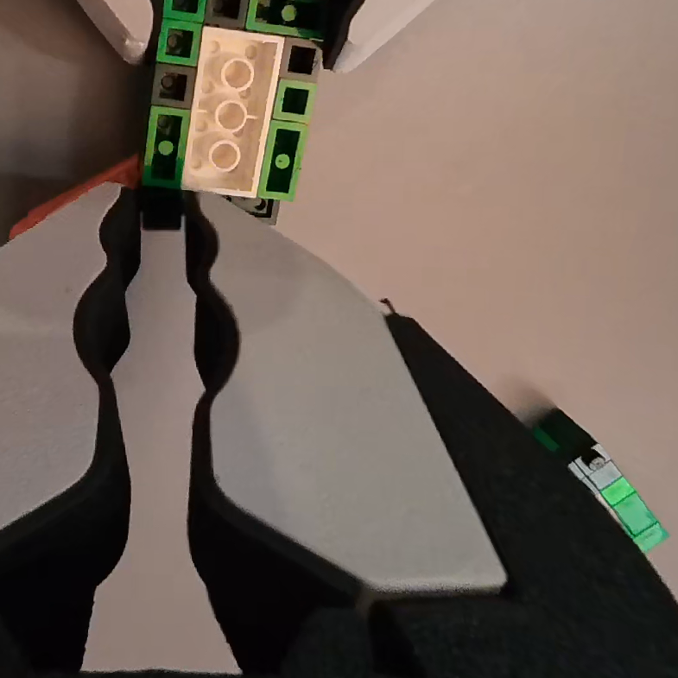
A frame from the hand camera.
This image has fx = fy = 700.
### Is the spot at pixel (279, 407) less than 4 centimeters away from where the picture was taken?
no

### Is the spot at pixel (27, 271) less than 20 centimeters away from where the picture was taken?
yes

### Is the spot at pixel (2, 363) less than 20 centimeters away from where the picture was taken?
yes

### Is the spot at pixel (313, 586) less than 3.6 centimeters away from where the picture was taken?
no

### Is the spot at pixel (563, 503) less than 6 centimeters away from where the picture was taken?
no

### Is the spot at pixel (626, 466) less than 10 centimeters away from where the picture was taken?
no

